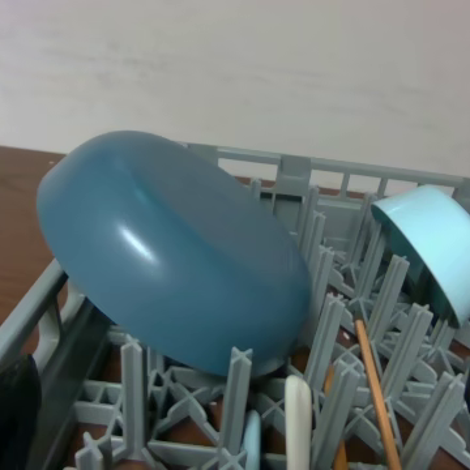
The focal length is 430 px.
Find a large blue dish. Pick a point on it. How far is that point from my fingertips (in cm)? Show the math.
Where the fingertips would meet: at (251, 388), depth ~ 9.5 cm
Large blue dish: at (175, 253), depth ~ 21.1 cm
Forward = object depth - fingertip depth = 21.1 - 9.5 = 11.6 cm
Right of the fingertips ~ -3.8 cm
Down from the fingertips ~ -2.4 cm
Total distance = sqrt(forward**2 + right**2 + down**2) = sqrt(11.6**2 + (-3.8)**2 + (-2.4)**2) = 12.4 cm
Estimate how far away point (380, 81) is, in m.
0.525
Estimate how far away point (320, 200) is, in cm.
43.5
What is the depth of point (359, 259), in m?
0.419
